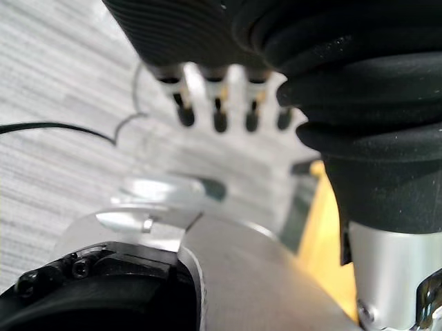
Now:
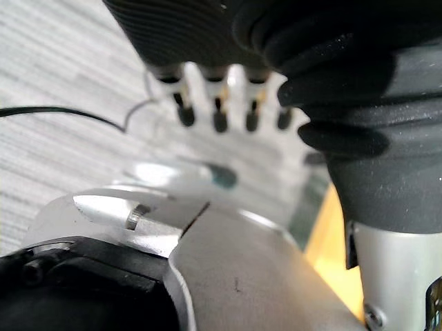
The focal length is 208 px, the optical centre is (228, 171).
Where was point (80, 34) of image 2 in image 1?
[69, 56]
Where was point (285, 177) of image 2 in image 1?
[274, 188]
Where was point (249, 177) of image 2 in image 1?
[239, 189]
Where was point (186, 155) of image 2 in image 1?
[177, 170]
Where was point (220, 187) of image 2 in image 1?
[213, 200]
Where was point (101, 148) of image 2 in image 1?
[90, 166]
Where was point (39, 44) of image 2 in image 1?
[27, 67]
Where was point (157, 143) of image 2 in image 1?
[147, 159]
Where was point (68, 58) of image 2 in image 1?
[57, 80]
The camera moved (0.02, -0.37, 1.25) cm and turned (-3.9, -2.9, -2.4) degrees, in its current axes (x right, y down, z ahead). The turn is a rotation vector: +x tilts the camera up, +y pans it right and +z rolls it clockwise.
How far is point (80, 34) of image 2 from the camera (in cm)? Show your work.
Same point in image 1: (69, 56)
Lens distortion: small
With the camera's turn undone = (69, 56) rotated by (3.9, 2.9, 2.4) degrees = (84, 35)
Shift in x = 84 - 80 = 4 px, too small to triangulate
Estimated depth: about 46.2 cm
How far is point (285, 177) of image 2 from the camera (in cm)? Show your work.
Same point in image 1: (274, 188)
Lens distortion: small
With the camera's turn undone = (274, 188) rotated by (3.9, 2.9, 2.4) degrees = (285, 176)
Shift in y = 176 - 177 = -1 px, too small to triangulate
Estimated depth: about 59.7 cm
